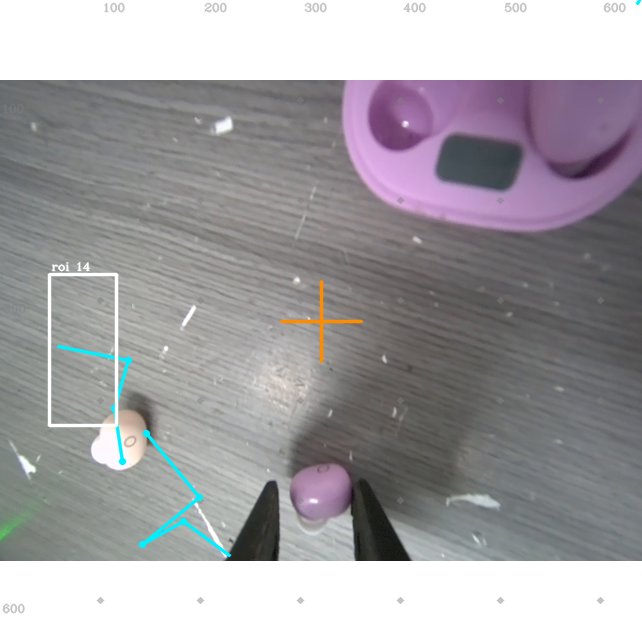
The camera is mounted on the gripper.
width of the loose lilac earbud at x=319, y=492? 20 millimetres
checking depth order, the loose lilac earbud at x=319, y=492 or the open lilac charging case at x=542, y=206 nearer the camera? The open lilac charging case
